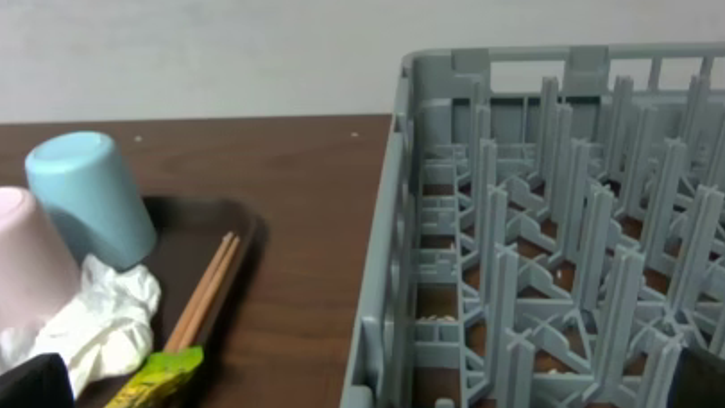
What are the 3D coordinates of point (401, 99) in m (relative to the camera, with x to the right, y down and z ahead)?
(0.027, -0.070, 0.384)

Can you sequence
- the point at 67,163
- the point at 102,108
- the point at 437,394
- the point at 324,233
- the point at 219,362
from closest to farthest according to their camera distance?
the point at 437,394 → the point at 219,362 → the point at 67,163 → the point at 324,233 → the point at 102,108

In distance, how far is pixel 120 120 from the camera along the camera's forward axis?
0.649 meters

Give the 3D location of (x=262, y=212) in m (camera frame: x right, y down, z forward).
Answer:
(-0.079, 0.006, 0.462)

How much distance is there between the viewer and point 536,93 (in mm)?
470

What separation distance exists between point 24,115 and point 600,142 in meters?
0.608

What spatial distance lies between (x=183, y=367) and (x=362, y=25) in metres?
0.391

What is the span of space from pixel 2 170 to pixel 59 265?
11.32 inches

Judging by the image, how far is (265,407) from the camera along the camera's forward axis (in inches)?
11.87

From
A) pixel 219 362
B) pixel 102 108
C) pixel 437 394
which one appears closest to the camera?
pixel 437 394

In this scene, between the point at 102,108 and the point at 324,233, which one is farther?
the point at 102,108

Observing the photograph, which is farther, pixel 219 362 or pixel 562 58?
pixel 562 58

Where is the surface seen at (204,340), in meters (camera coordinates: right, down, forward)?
(-0.089, 0.078, 0.334)

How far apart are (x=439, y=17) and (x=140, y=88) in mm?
326

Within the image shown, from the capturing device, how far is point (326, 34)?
57.7 centimetres

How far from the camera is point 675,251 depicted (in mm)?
369

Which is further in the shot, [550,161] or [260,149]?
[260,149]

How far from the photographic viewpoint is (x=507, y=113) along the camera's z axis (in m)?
0.482

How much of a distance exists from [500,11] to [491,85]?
8.6cm

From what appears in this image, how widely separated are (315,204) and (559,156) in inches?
7.51

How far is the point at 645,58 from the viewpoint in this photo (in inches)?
17.53

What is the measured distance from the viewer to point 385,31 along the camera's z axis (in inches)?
22.45

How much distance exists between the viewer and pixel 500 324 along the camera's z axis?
26.3cm
